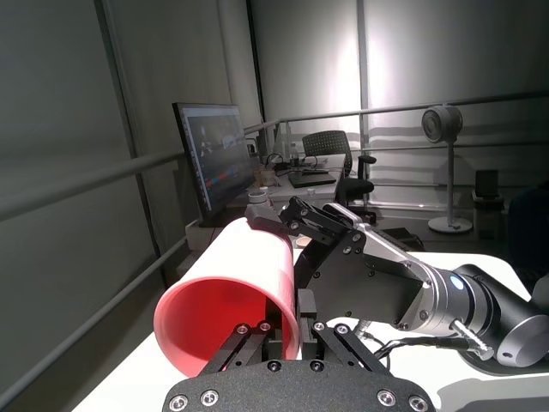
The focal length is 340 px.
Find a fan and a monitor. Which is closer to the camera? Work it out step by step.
Fan: pixel (441, 120), depth ≈ 241.5 cm
Monitor: pixel (210, 128), depth ≈ 122.5 cm
Compare the depths: 122.5 < 241.5
Closer to the camera: monitor
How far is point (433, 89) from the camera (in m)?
2.83
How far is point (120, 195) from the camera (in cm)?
127.2
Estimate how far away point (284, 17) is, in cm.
301.5
